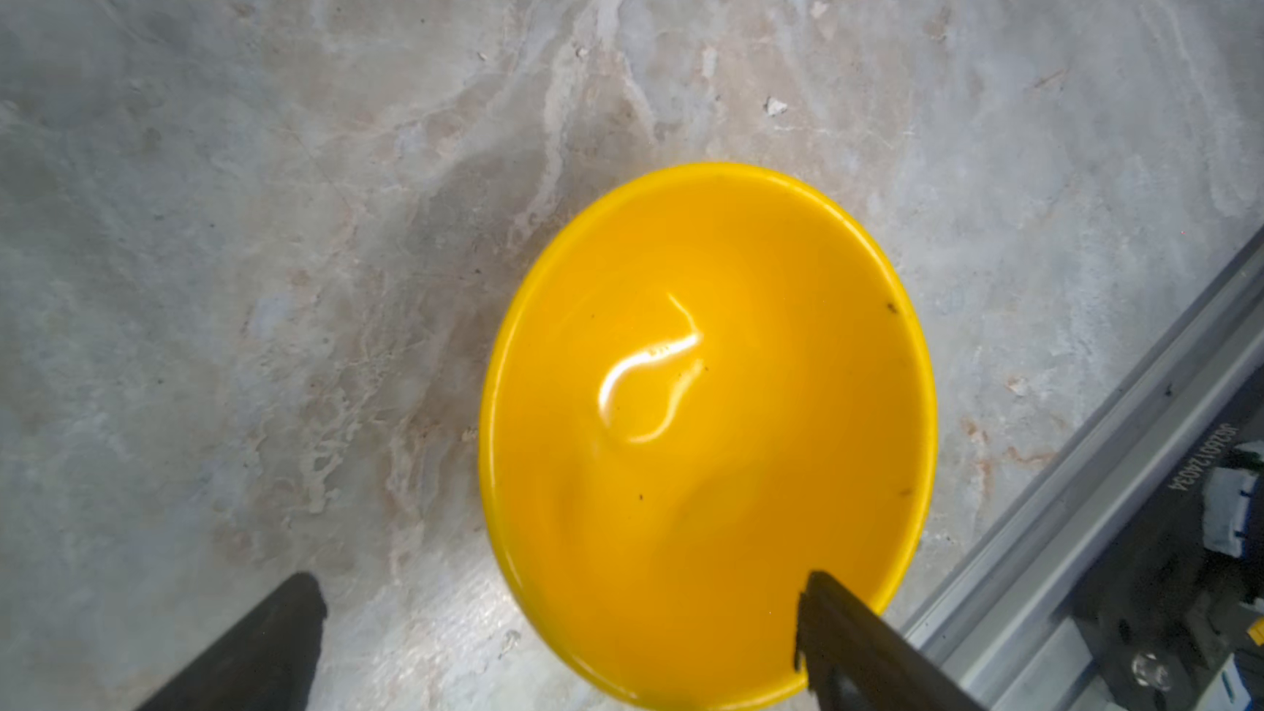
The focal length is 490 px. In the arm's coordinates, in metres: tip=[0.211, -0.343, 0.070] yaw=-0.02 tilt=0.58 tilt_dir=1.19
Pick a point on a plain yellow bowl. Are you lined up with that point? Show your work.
Plain yellow bowl: pixel (705, 437)
Spot straight below the gripper: (552, 589)
Gap right in the image ≈ 0.055 m
Gap up in the image ≈ 0.020 m
Image right, in the arm's axes = (cos(yaw), sin(yaw)) = (cos(-0.02), sin(-0.02)) = (1.000, -0.020)
Image up, in the arm's axes = (-sin(yaw), cos(yaw)) = (0.020, 1.000)
Move = gap right × image right + gap up × image up = 0.055 × (1.000, -0.020) + 0.020 × (0.020, 1.000) = (0.055, 0.019) m
Target = tip + move = (0.211, -0.343) + (0.055, 0.019) = (0.266, -0.324) m
Distance to move = √(0.055² + 0.019²) = 0.058 m
Lined up (within 0.02 m)? 0.058 ≥ 0.02, so no
